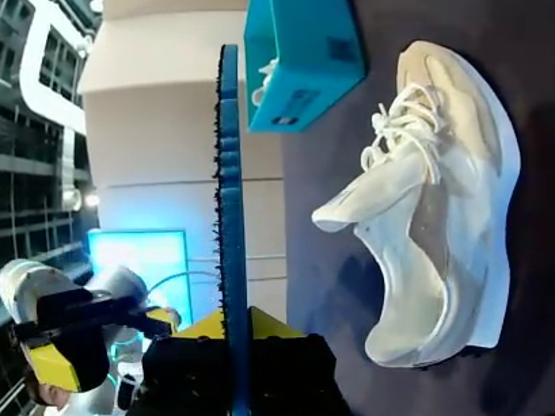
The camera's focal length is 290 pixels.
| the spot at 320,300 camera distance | 0.64 meters. |
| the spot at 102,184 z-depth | 1.75 meters. |
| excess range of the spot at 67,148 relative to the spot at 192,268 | 3.84 meters. |
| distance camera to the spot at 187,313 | 1.72 meters. |
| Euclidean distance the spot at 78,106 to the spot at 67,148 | 1.12 meters. |
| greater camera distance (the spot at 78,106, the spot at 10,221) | The spot at 78,106. |
